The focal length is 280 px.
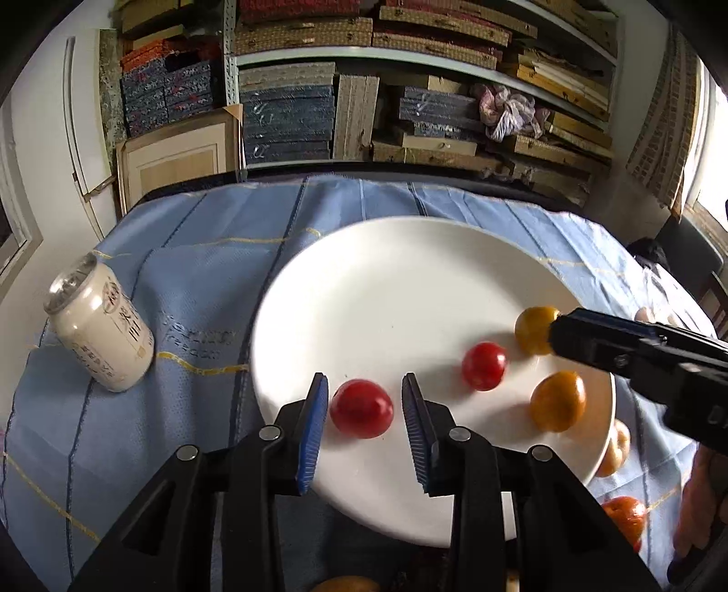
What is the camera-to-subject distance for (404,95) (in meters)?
0.895

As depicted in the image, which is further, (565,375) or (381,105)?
(381,105)

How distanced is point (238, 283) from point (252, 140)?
1087mm

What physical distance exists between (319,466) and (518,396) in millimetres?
138

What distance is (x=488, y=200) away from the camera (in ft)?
1.299

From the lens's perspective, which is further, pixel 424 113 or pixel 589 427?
pixel 424 113

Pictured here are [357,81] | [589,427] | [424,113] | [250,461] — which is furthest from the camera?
[424,113]

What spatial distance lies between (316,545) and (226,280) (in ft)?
0.723

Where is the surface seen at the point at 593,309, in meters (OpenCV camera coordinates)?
(0.263, 0.000, 0.242)

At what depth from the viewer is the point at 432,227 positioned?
251mm

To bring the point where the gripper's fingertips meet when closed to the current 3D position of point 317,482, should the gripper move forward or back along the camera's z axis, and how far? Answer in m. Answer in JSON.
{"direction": "back", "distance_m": 0.028}

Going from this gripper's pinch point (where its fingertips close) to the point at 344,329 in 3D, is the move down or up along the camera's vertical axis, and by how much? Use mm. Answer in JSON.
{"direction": "up", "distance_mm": 21}

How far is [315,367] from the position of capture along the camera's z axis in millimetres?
170

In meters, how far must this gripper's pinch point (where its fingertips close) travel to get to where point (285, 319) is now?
0.071

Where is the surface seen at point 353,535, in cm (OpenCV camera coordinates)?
(-0.6, 11.5, 10.8)

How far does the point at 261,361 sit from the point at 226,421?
0.049 m

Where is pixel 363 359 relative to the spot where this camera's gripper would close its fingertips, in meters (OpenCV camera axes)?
(-0.001, -0.002, 0.052)

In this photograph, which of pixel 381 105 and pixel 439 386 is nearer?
pixel 439 386

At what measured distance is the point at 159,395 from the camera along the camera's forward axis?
0.149 meters

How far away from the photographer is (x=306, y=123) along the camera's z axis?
3.164 feet

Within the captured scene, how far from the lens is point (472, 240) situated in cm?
24.9

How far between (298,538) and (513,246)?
0.284m

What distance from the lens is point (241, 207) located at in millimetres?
333

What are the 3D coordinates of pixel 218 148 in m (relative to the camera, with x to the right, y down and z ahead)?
(-0.586, -0.646, 0.872)

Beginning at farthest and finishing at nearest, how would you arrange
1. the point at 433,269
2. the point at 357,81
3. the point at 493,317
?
the point at 357,81
the point at 433,269
the point at 493,317

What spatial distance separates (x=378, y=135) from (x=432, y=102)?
0.297 metres

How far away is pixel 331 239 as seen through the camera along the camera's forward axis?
220 mm
